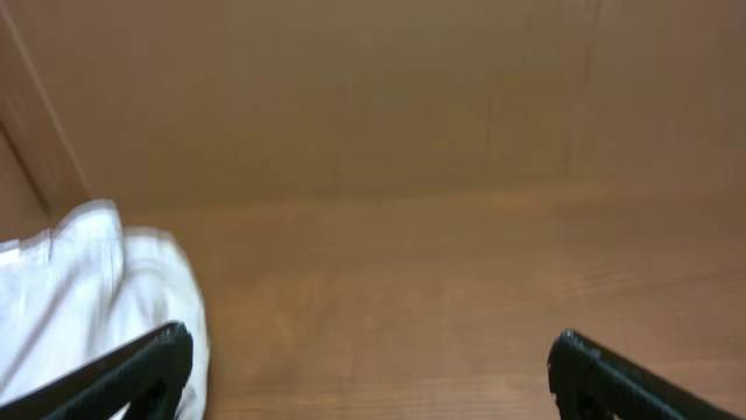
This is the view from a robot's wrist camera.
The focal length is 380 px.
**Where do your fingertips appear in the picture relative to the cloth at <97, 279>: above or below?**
Below.

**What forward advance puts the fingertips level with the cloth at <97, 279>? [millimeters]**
189 millimeters.

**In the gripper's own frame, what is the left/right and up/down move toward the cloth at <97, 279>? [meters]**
0.235 meters to the left, then 0.120 meters down.

